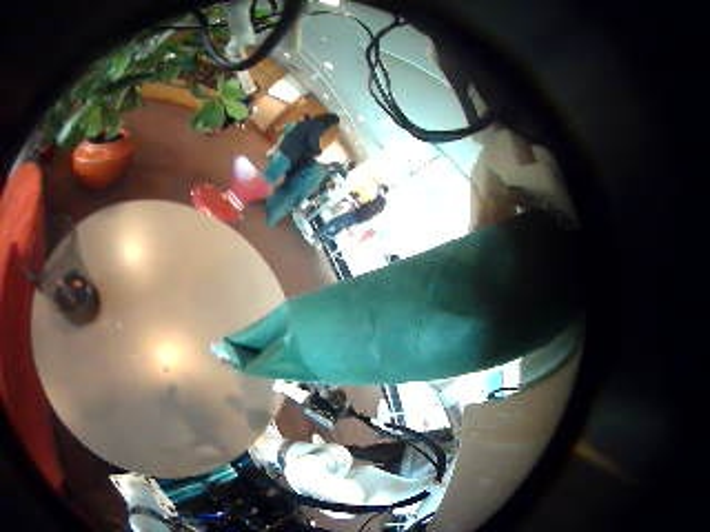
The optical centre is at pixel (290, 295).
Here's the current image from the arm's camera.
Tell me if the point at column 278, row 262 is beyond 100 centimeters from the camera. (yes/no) yes
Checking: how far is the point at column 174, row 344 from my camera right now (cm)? 37.1 centimeters
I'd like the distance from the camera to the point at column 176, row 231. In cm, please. 49.9 centimeters
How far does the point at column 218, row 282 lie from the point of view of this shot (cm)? 54.5 centimeters
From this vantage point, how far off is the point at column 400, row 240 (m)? 2.916 meters
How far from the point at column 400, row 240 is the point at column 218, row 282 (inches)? 142.8 inches
